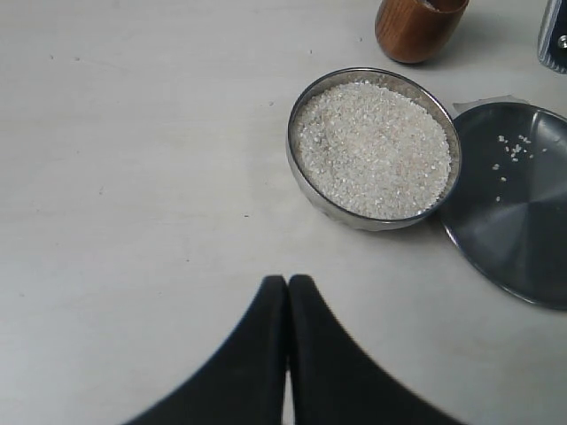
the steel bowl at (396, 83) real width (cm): 14.0
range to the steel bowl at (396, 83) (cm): 37.0
